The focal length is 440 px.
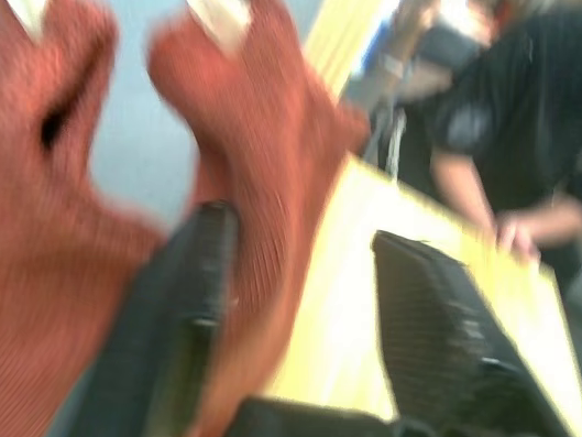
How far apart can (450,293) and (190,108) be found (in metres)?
0.06

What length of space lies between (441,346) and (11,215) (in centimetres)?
8.3

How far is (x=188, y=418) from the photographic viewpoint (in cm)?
6.8

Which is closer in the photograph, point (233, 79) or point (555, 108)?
point (233, 79)

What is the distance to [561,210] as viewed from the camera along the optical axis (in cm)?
97.2

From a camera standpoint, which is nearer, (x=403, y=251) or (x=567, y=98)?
(x=403, y=251)

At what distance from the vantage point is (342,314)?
13.13 inches

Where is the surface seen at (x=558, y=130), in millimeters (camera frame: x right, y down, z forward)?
(565, -186, 922)

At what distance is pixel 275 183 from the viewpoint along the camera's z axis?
0.09m

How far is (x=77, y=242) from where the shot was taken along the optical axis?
8.5cm

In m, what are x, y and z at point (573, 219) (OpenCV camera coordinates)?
(0.615, 0.002, 0.955)

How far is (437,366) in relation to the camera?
71mm

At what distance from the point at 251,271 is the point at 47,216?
0.04 m

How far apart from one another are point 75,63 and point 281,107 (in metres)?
0.04

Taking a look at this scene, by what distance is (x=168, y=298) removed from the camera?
0.07m

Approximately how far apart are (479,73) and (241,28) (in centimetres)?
100.4

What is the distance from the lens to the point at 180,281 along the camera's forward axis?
6.8 centimetres

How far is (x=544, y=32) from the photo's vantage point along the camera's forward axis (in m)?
0.89

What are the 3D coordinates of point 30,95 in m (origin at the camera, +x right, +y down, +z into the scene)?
(-0.049, -0.023, 0.077)

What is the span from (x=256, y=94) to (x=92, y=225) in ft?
0.14
